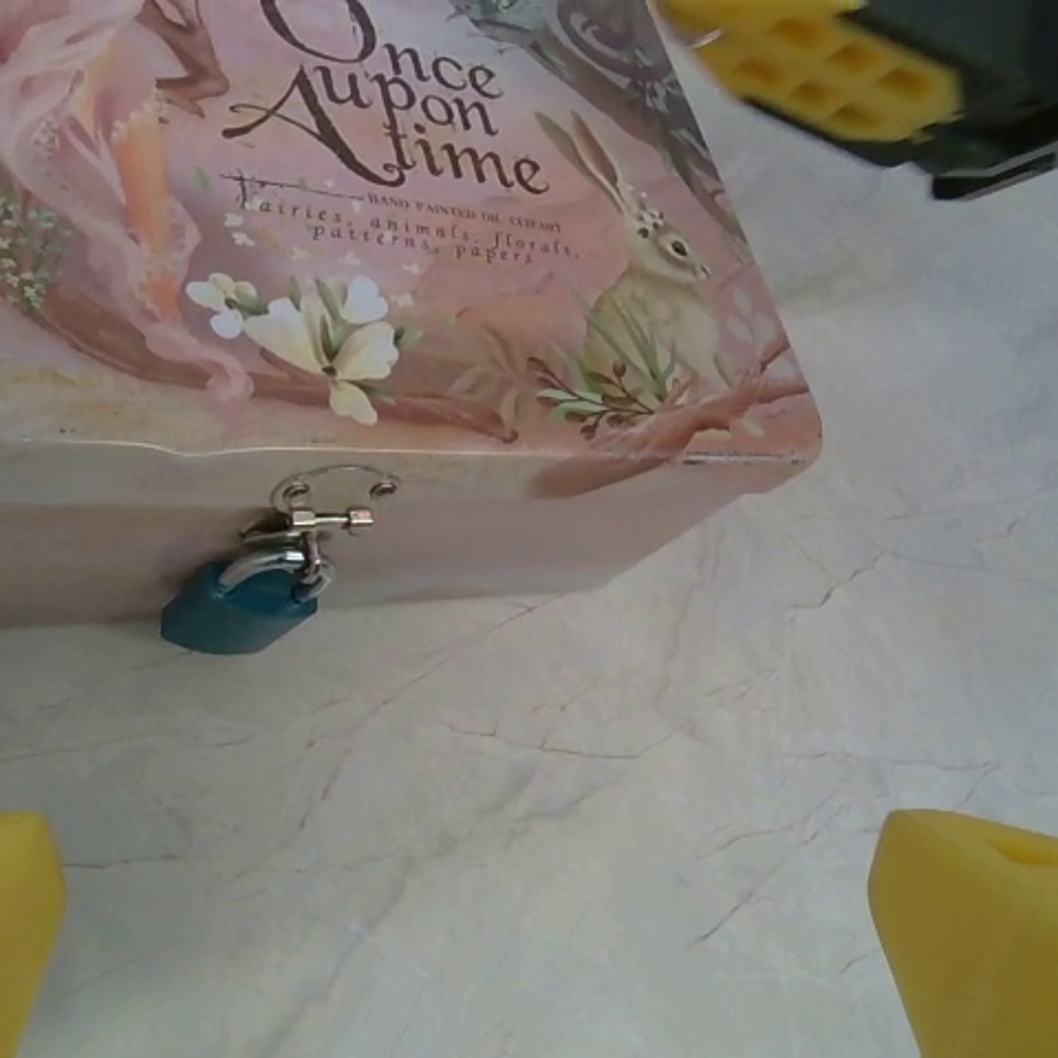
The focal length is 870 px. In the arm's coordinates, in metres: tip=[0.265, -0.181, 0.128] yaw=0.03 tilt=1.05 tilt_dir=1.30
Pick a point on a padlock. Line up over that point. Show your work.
Padlock: at (236, 600)
Going straight down, the gripper lands at: (223, 944)
Gap right in the picture ~ -0.013 m
Gap up in the picture ~ 0.059 m
Picture right, in the arm's axes = (cos(yaw), sin(yaw)) = (cos(0.03), sin(0.03)) = (1.000, 0.030)
Picture up, in the arm's axes = (-sin(yaw), cos(yaw)) = (-0.030, 1.000)
Move = gap right * picture right + gap up * picture up = -0.013 * (1.000, 0.030) + 0.059 * (-0.030, 1.000) = (-0.015, 0.059) m
Target = tip + move = (0.265, -0.181) + (-0.015, 0.059) = (0.250, -0.122) m
Distance to move = sqrt((-0.015)**2 + 0.059**2) = 0.061 m
Lined up before moving (within 0.02 m)? 0.061 >= 0.02, so no
